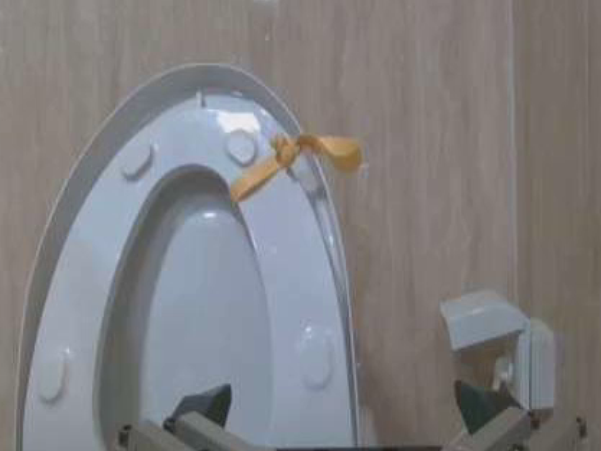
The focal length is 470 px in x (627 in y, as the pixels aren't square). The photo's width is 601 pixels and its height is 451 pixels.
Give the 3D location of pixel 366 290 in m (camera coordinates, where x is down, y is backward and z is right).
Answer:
(0.090, -0.859, 0.125)

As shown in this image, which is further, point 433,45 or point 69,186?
point 433,45

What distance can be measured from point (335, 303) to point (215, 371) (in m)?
0.176

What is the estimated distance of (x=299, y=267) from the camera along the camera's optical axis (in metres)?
0.523

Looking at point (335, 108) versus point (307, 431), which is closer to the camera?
point (307, 431)

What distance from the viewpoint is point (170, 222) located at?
0.606m

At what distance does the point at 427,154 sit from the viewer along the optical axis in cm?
84.3

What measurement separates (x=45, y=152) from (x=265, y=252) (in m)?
0.591

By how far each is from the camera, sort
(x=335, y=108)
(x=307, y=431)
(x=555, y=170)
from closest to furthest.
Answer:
(x=307, y=431) → (x=555, y=170) → (x=335, y=108)

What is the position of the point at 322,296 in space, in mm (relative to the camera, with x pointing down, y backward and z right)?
(58, -511, 25)

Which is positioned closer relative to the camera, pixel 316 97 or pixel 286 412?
pixel 286 412

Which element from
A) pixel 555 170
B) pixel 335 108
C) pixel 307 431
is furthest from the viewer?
pixel 335 108

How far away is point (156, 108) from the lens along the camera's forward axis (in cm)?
63.1

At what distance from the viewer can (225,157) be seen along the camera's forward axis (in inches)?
22.61

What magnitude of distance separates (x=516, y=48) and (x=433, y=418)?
1.699 feet

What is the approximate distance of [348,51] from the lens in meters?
0.850

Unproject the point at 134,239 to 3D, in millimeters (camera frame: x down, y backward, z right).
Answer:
(14, -582, -200)

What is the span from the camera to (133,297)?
0.586 m

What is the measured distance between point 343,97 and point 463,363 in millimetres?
425

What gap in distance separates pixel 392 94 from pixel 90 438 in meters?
0.626

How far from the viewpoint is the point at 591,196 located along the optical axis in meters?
0.559

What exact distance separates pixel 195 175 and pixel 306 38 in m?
0.364

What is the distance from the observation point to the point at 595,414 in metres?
0.558
